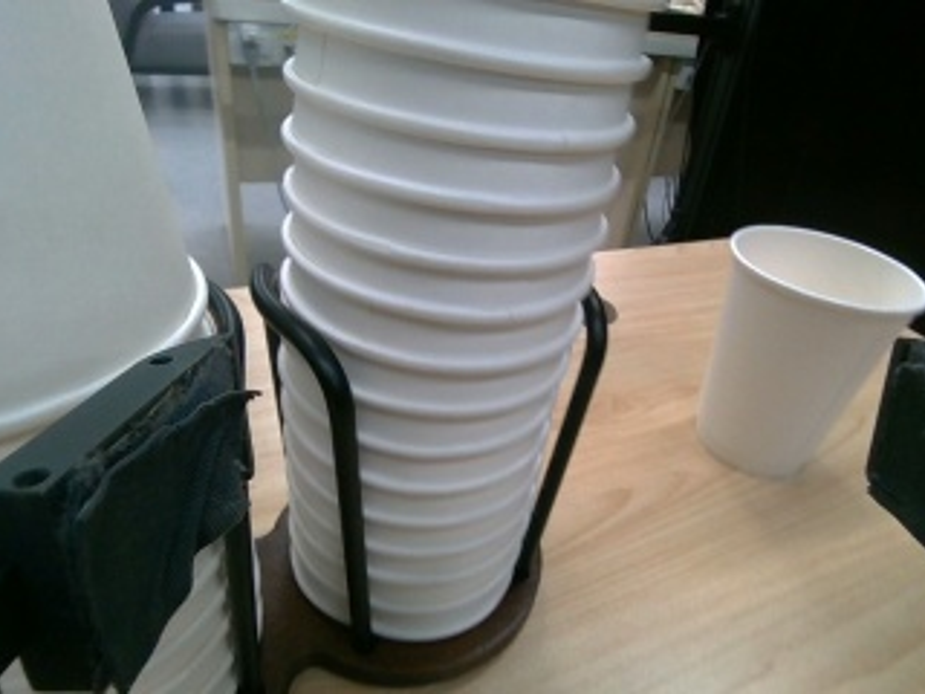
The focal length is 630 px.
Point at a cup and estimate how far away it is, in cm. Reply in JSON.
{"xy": [825, 299], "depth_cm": 26.1}
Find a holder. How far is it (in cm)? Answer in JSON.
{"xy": [307, 640], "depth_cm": 21.1}
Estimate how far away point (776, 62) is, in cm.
134.2
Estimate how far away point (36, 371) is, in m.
0.102
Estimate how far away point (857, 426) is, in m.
0.376
